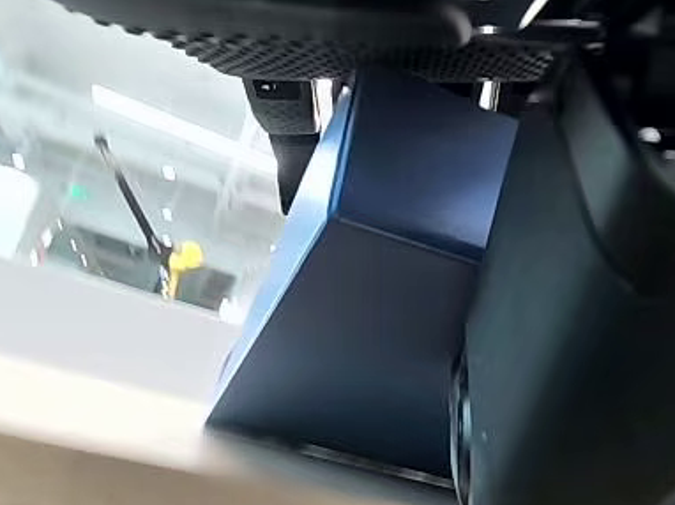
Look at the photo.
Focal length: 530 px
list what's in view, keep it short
dark blue angular object, black gripper parts, pale surface, blurry yellow and black thing, bright lights

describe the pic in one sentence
A close-up from a gripper camera shows a dark blue, flat-sided object between black gripper parts, with a bright, blurry indoor space behind it.

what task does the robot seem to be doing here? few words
gripping or handling a blue folder-like object

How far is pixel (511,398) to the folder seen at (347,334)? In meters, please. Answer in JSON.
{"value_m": 0.04}

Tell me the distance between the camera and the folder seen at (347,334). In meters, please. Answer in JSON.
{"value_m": 0.10}

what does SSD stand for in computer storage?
solid-state drive

